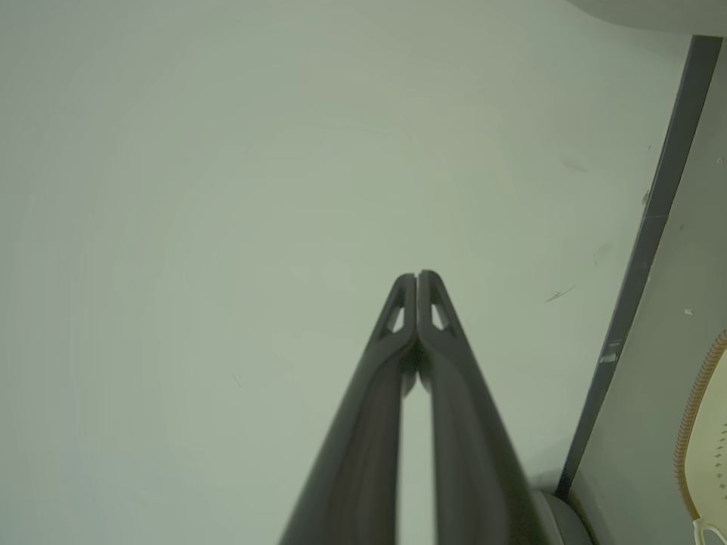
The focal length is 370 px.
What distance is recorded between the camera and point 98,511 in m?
1.062

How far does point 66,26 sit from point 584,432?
4.045ft

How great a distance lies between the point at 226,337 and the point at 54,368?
1.073 feet

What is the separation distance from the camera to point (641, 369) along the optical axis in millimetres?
683

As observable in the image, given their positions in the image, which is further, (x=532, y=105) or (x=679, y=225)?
(x=679, y=225)

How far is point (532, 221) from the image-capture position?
57.5 centimetres

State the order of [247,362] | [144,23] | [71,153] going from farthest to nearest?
[247,362] → [71,153] → [144,23]

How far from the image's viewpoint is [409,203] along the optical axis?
0.557m

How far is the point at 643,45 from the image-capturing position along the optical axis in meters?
0.432

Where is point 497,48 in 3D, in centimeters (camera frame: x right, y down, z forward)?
(16.2, -26.9, 43.8)

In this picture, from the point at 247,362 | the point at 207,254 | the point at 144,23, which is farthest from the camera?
the point at 247,362

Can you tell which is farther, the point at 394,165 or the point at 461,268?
the point at 461,268

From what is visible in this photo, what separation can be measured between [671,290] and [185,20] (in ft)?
2.586

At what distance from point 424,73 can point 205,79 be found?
0.853 feet

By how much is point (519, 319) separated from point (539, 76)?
42.1 cm

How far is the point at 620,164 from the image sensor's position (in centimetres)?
52.3

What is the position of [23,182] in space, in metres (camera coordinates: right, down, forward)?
(-0.448, -0.120, 0.527)

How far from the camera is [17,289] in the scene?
62.4 cm

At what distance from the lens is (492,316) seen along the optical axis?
2.268ft

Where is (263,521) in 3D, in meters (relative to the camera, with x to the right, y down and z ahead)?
(-0.287, 0.724, 1.124)

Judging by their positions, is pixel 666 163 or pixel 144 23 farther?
pixel 666 163

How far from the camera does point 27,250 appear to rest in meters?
0.587

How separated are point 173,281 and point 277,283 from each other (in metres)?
0.162
